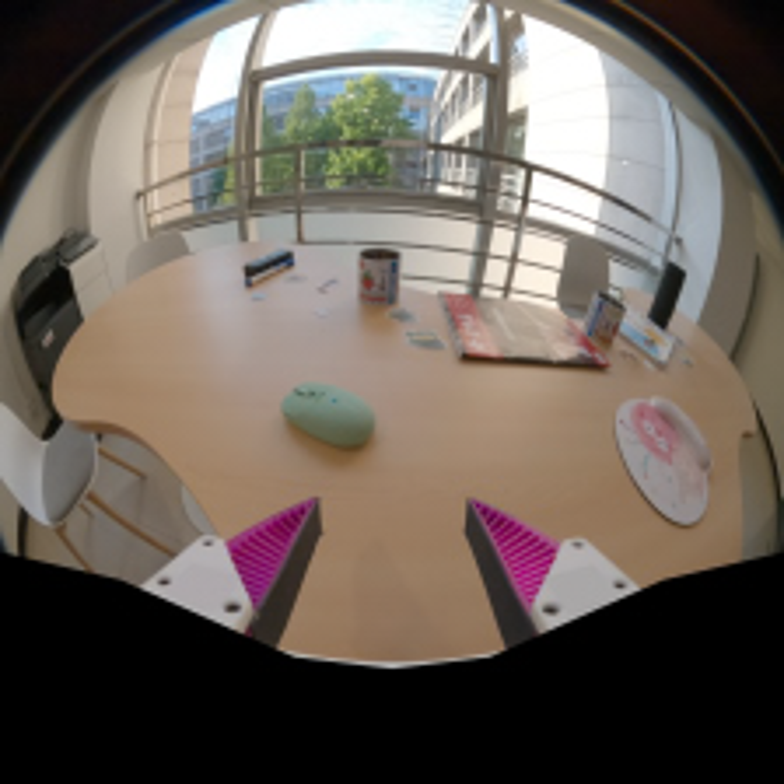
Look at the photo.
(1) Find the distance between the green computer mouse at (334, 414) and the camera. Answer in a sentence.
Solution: Its depth is about 28.2 centimetres.
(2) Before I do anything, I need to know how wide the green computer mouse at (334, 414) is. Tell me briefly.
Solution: 5.1 centimetres
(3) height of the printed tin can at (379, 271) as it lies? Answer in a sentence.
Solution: I'd say 8.0 centimetres.
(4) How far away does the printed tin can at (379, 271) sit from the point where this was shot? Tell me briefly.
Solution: Somewhere near 46.8 centimetres.
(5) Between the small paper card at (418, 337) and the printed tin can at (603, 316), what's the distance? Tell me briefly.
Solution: Just about 36.0 centimetres.
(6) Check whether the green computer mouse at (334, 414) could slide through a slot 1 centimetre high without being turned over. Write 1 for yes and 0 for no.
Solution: 0
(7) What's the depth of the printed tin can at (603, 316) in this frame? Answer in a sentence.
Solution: It's 45.7 centimetres away.
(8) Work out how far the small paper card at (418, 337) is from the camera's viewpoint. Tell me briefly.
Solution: Approximately 44.2 centimetres.
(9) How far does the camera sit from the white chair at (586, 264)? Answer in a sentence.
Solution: It's roughly 122.2 centimetres from the lens.
